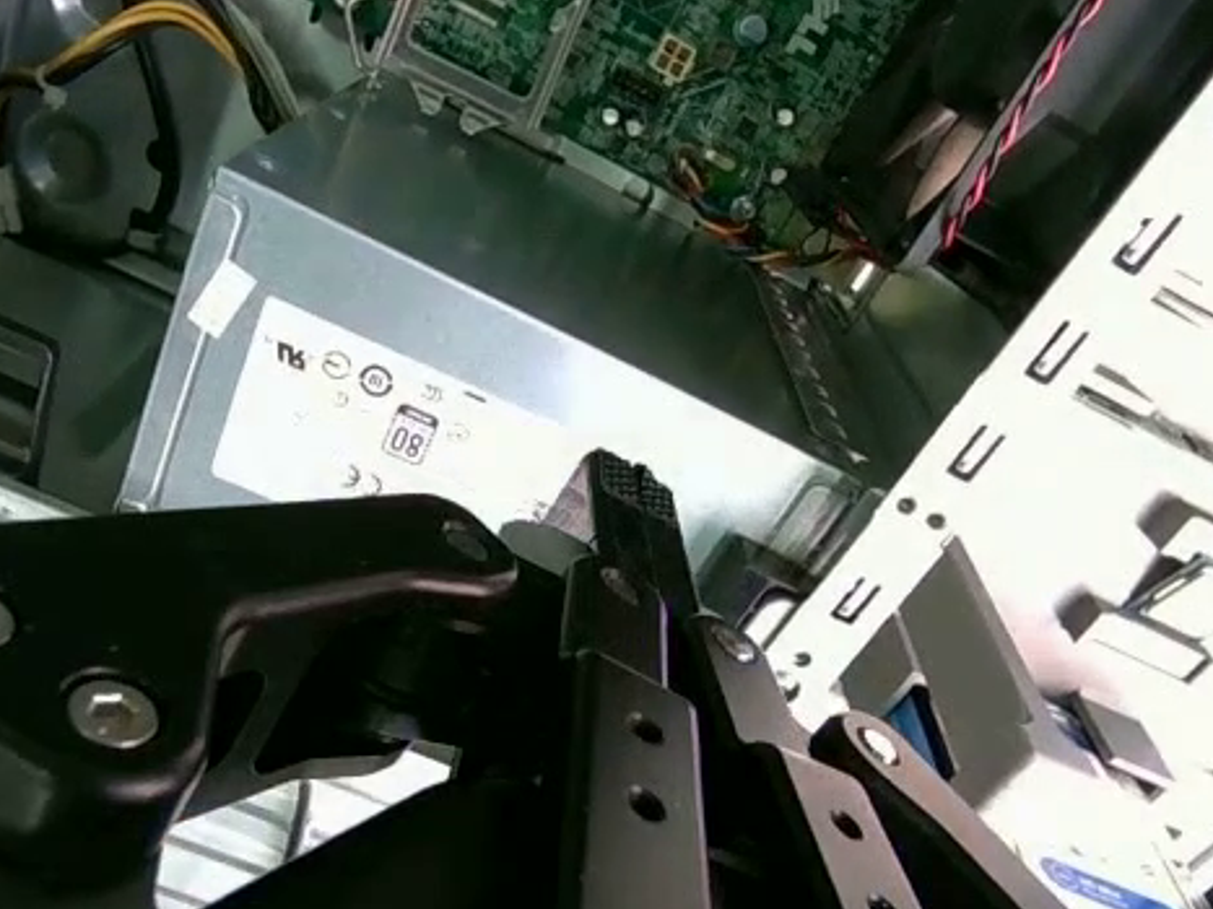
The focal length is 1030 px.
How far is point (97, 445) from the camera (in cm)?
26.0
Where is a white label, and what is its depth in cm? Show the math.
Pixel: (232, 281)
Endpoints: (203, 327), (241, 271)
Size in pixels = √((241 - 203)² + (327 - 271)²) = 68 px
Actual size ≈ 1.4 cm
Depth = focal length × actual size / size in pixels = 1030 × 1.4 / 68 = 21.2 cm
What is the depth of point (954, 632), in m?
0.334
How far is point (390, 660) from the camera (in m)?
0.108
